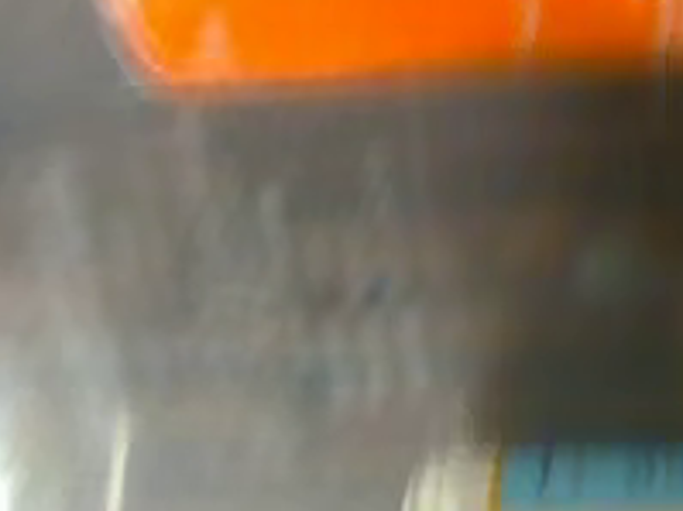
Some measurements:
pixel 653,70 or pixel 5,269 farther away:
pixel 5,269
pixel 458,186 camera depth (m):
0.120
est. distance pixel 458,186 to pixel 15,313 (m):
0.051
